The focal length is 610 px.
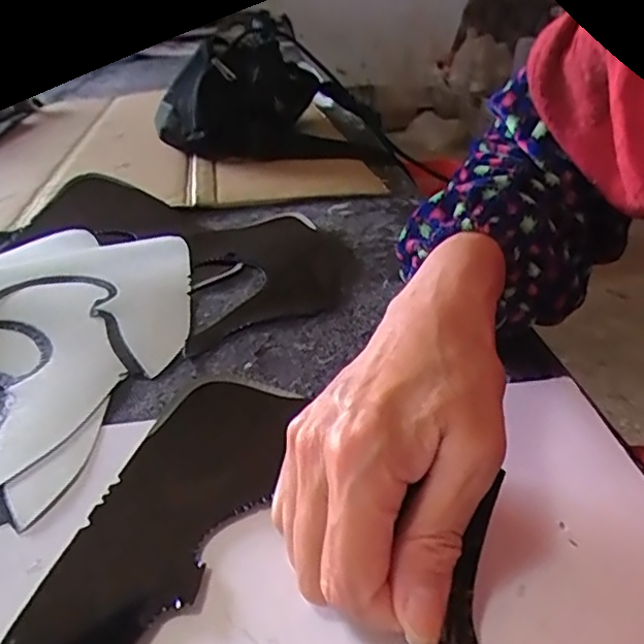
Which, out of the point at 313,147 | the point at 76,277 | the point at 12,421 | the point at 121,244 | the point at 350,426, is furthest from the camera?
the point at 313,147

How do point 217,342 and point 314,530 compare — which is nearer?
point 314,530

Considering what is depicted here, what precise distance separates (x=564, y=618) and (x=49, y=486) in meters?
0.212

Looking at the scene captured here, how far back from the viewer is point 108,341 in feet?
1.200

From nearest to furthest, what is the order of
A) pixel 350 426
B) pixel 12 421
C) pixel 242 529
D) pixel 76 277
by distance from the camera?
pixel 350 426 < pixel 242 529 < pixel 12 421 < pixel 76 277

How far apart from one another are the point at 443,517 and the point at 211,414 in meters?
0.149

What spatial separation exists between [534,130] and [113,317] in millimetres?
276

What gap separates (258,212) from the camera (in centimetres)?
55.2

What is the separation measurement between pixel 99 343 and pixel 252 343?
91 millimetres

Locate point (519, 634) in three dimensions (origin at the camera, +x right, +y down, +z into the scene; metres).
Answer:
(0.064, 0.102, 0.199)

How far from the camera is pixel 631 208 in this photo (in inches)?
12.18

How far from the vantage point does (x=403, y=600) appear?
0.189 meters

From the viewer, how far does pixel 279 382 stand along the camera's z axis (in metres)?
0.328

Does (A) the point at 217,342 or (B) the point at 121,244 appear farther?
(B) the point at 121,244

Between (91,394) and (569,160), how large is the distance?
0.948 ft

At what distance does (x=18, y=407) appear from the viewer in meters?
0.320

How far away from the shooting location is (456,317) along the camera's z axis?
227 millimetres

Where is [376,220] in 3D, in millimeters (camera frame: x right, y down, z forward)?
(47, -87, 525)

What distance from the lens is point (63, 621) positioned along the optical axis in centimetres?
21.4

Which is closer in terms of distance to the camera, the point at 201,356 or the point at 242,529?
the point at 242,529

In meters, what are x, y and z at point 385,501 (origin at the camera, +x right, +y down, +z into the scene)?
(0.019, 0.054, 0.186)

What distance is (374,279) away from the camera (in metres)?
0.433

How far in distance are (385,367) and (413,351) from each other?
12 millimetres
